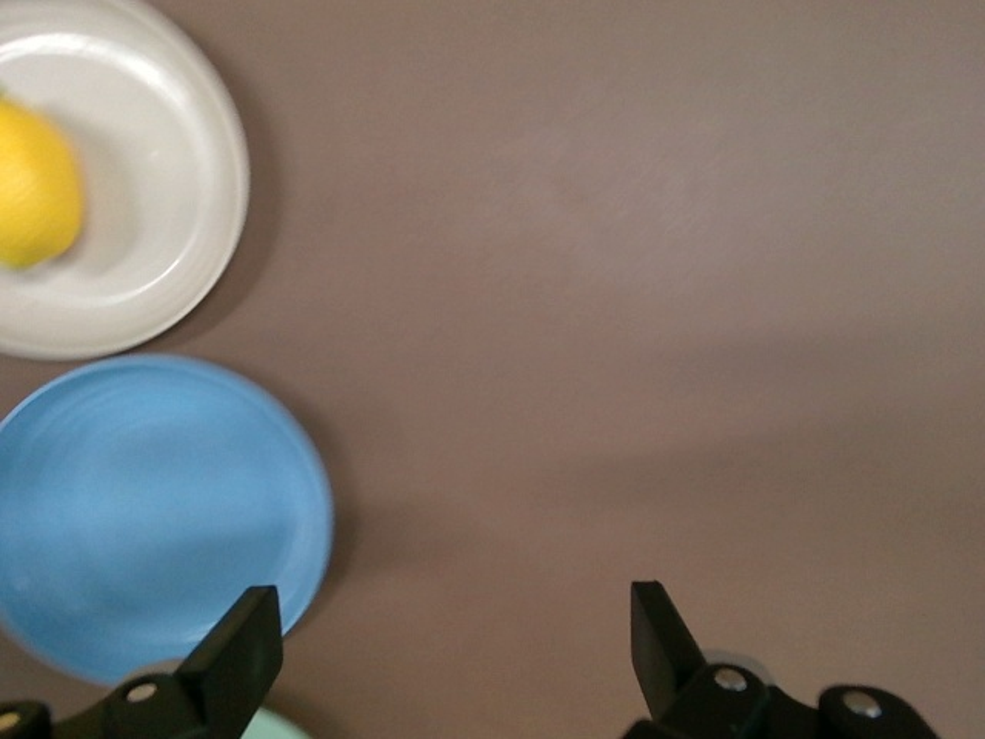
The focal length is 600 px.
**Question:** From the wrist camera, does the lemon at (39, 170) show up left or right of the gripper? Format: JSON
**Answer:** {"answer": "left"}

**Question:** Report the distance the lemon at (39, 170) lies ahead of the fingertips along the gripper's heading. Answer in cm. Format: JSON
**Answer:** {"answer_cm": 15.2}

